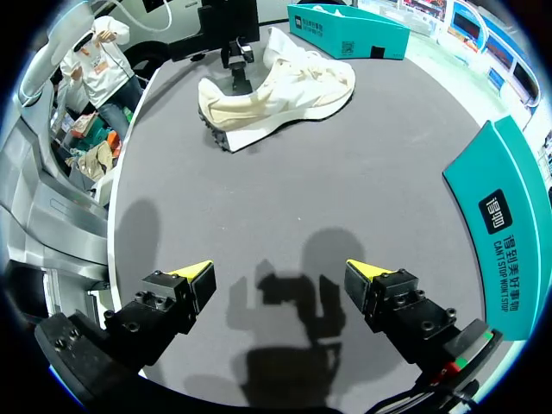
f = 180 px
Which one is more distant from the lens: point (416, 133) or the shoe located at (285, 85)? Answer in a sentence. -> Ranking point (416, 133) and the shoe located at (285, 85) by depth, the farther comes out as point (416, 133).
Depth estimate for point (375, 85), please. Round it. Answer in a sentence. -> From the viewpoint of this photo, point (375, 85) is 32 centimeters away.
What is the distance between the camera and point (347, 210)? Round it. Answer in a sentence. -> The camera sees point (347, 210) at a depth of 22 centimeters.
